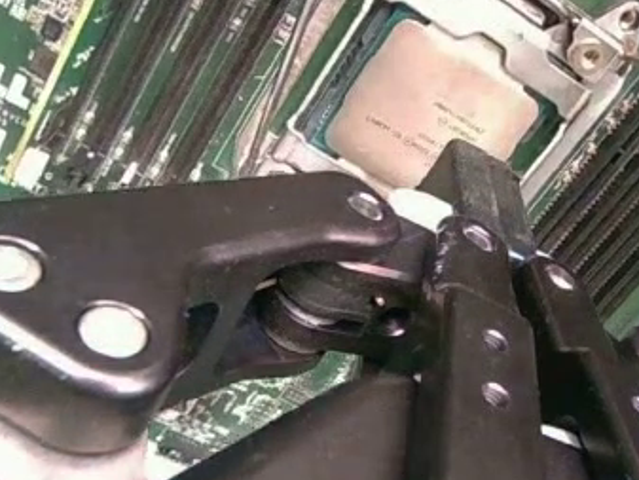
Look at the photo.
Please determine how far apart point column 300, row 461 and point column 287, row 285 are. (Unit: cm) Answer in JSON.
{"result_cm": 4.0}
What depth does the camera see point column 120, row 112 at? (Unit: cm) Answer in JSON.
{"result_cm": 19.8}
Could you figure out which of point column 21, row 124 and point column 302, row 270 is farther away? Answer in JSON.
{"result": "point column 21, row 124"}
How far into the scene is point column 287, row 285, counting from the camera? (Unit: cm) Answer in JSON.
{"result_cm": 10.9}
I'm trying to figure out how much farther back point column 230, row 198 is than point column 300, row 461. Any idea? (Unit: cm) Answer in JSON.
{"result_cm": 2.8}
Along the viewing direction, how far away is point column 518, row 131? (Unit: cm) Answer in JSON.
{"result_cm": 18.8}
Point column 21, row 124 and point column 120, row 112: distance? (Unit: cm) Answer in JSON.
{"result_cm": 2.8}
